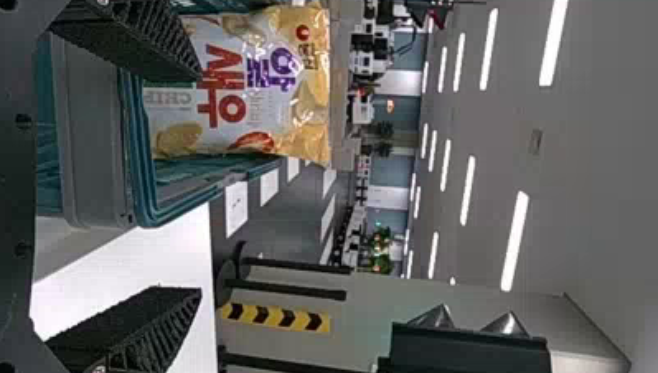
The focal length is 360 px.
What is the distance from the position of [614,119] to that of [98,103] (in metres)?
3.241

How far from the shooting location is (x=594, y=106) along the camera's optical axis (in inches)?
109.71

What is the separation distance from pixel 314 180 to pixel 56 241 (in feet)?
18.281

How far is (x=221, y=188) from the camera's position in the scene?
31.0 centimetres

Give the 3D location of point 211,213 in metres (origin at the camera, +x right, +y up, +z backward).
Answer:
(-0.748, -0.175, -2.304)

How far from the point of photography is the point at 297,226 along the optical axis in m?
4.972

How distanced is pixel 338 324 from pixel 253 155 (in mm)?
2264

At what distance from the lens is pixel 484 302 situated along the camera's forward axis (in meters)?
2.803

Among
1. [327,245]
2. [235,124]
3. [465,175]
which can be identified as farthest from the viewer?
[327,245]

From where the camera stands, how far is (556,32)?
3463mm

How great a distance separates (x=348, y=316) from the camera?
8.381 feet

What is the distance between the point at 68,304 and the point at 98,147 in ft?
0.788

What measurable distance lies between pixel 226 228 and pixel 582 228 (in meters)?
2.760

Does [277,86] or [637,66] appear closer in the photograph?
[277,86]

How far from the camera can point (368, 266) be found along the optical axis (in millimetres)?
10603

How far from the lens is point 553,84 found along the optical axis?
137.43 inches

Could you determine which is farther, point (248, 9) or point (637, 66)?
point (637, 66)

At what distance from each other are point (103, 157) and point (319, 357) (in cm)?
266.3

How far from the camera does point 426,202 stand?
1039.5 centimetres

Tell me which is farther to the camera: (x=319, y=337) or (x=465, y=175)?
(x=465, y=175)

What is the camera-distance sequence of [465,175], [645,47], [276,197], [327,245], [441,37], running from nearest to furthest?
[645,47], [276,197], [465,175], [327,245], [441,37]

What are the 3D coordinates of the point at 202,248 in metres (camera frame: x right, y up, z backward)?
(-0.215, -0.105, -0.611)

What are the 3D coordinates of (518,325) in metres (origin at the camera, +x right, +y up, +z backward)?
(0.966, -0.711, -1.795)
